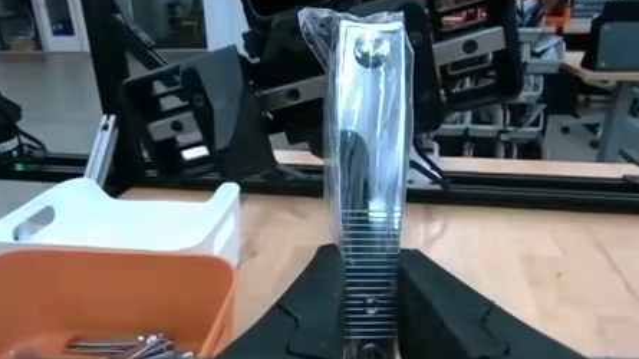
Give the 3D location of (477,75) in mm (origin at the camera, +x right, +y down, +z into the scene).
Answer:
(73, -48, 214)

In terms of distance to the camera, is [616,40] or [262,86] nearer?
[262,86]

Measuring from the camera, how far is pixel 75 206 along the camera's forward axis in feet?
1.59

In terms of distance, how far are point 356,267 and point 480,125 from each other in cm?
214.4

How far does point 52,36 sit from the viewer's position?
4745 millimetres

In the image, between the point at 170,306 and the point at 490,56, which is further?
the point at 170,306

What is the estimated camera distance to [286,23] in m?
0.22

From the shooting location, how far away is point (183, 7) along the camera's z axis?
185.97 inches

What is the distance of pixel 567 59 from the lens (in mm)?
2048

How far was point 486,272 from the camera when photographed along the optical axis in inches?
18.03

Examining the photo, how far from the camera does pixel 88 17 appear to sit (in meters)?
0.58

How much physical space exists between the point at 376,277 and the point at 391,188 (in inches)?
0.80

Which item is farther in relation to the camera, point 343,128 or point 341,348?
point 343,128

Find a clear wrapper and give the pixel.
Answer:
(362, 141)

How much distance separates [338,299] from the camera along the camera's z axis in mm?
77

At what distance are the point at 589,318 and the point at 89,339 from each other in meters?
0.42

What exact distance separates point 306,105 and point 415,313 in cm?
15.7

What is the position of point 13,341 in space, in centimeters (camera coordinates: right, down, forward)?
(-25.4, 13.4, 37.9)
